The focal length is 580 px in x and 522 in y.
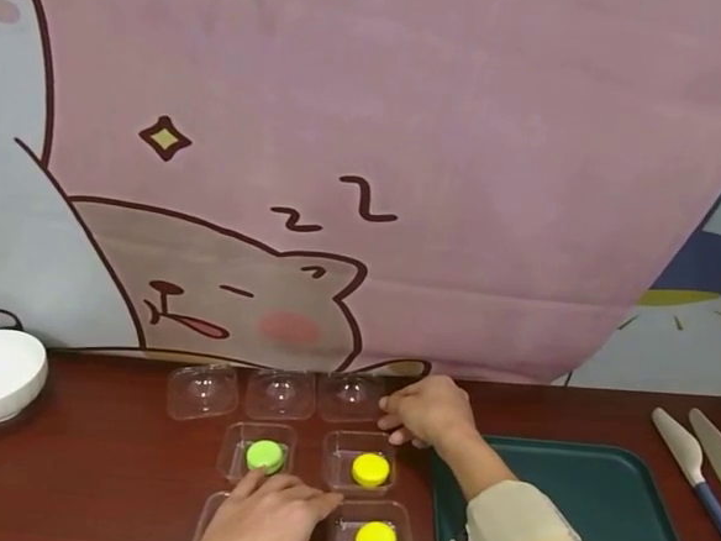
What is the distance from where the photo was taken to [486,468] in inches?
17.74

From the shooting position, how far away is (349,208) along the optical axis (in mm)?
486

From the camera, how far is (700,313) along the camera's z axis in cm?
62.8

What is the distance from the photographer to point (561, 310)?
1.809 ft

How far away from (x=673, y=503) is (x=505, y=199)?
38.2 centimetres

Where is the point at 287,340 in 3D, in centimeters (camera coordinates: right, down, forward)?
(-7.9, 8.3, 61.7)

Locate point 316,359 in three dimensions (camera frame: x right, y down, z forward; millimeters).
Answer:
(-50, 111, 649)

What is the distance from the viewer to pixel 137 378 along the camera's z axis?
0.66 metres

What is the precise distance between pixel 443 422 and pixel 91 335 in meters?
0.42

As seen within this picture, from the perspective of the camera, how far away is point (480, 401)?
77.0 cm

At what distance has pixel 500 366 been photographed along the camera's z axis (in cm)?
63.6

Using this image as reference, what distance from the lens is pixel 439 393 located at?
550mm

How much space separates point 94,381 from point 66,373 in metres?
0.04

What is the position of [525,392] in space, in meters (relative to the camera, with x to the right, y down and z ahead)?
(0.219, 0.179, 0.770)

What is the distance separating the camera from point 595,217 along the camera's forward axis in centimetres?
47.3
